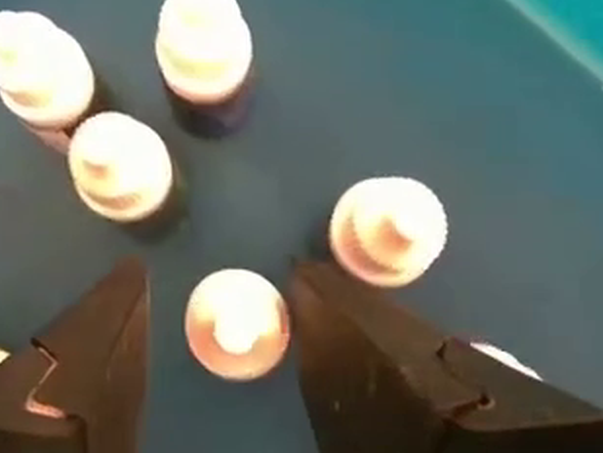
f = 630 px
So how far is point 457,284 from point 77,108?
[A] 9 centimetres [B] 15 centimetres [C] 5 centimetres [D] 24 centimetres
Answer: A
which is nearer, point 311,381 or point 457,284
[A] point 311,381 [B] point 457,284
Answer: A
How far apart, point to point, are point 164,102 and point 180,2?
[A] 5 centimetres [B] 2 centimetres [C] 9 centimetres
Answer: A
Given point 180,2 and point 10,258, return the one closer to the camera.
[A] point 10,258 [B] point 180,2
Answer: B
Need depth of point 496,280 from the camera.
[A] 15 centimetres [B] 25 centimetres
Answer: A
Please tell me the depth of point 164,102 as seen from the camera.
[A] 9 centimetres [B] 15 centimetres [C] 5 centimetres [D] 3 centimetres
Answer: B
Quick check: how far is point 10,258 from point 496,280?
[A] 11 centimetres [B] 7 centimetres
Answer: A
